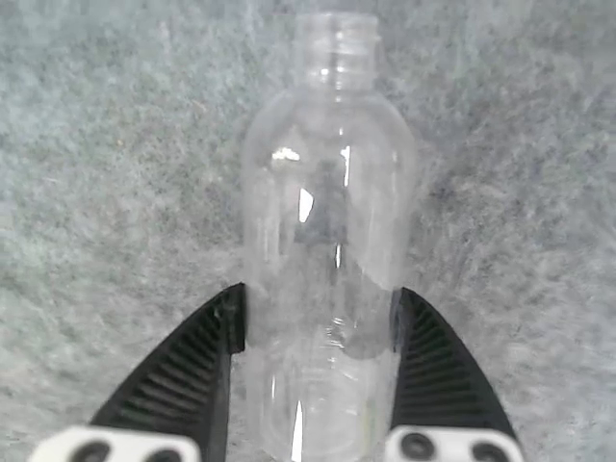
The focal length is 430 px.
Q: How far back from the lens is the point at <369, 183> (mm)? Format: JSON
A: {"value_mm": 116}
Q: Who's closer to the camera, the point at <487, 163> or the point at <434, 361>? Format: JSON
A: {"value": "point at <434, 361>"}
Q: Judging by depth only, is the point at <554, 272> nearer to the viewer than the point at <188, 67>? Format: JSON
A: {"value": false}
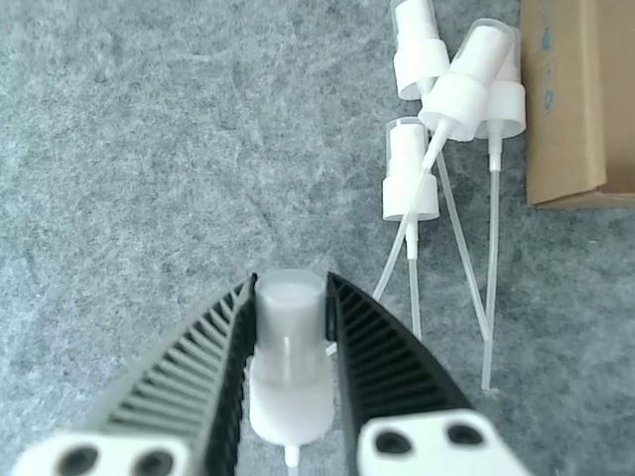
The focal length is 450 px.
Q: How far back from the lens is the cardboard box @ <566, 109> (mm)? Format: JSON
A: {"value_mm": 150}
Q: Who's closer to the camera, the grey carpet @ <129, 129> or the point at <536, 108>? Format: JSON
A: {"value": "point at <536, 108>"}
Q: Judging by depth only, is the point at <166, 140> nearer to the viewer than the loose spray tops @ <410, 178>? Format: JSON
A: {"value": false}
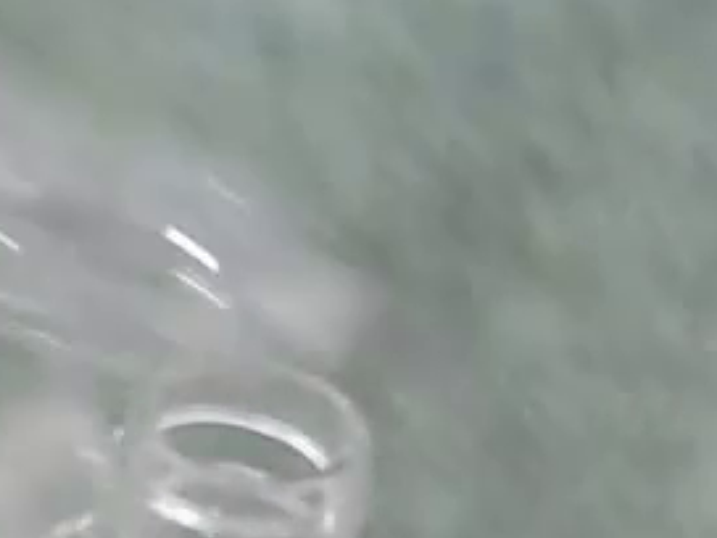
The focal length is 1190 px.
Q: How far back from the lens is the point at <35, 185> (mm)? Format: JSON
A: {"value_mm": 217}
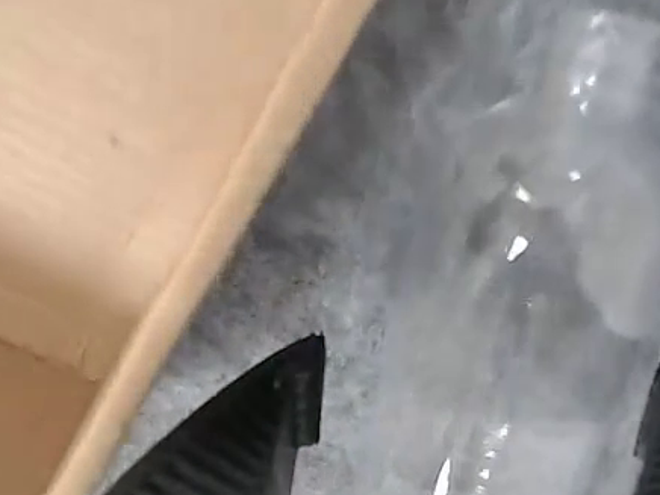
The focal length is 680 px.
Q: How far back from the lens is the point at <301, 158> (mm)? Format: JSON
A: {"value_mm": 135}
